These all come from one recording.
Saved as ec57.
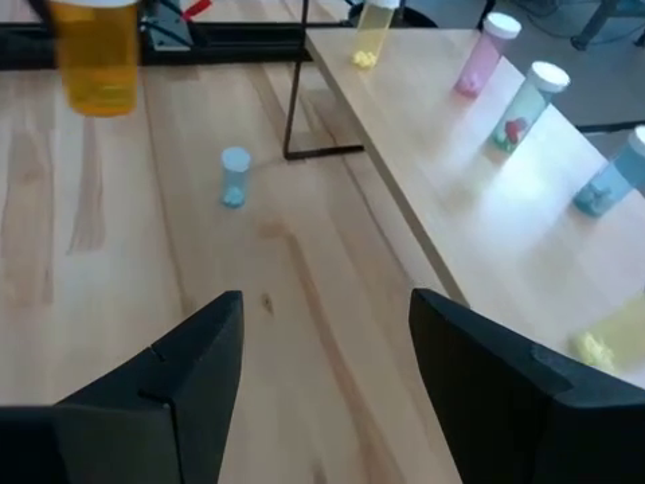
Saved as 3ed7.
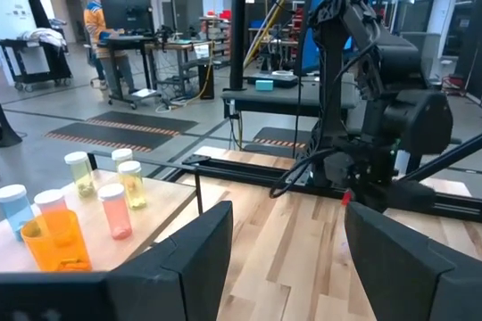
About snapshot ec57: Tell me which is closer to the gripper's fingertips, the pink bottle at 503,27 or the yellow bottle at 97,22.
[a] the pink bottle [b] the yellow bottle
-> [b]
